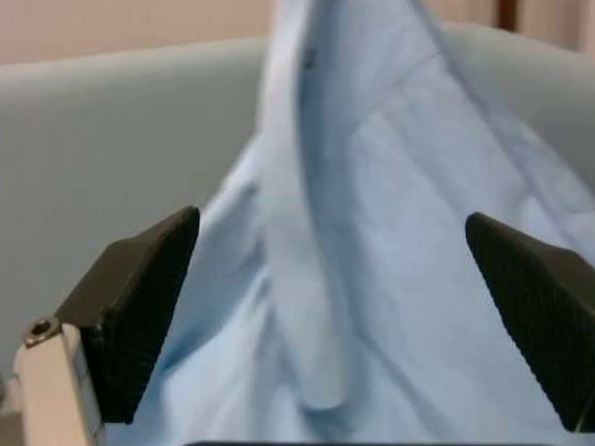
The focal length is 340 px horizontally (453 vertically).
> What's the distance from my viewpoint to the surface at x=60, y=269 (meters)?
0.462 m, roughly.
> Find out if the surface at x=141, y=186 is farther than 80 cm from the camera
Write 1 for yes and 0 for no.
0
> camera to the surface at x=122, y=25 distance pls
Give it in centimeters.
Its depth is about 55.5 cm.
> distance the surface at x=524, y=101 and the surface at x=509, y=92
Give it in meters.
roughly 0.028 m
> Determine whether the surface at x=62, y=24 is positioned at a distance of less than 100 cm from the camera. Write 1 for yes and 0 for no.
1
